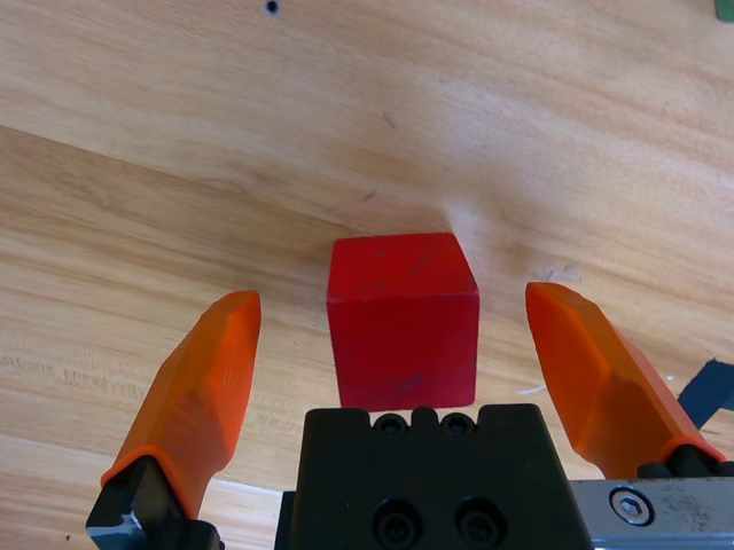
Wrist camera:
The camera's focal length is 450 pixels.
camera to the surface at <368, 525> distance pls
6.2 cm from the camera.
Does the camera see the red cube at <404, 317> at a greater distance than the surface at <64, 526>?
nope
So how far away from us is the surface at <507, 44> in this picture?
Approximately 12.3 cm.
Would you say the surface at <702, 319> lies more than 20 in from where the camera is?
nope
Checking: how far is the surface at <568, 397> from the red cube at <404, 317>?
It's about 4.7 cm.
